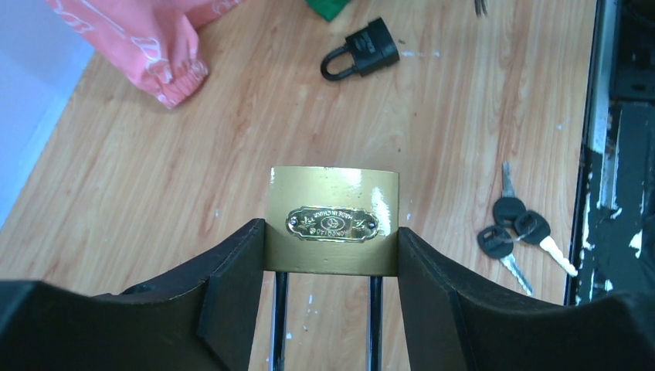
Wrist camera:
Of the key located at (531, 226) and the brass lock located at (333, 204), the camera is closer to the brass lock.
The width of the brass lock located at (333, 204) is 0.055 m.
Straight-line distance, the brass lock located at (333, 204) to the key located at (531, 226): 0.222 m.
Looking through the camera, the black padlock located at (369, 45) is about 0.369 m away.
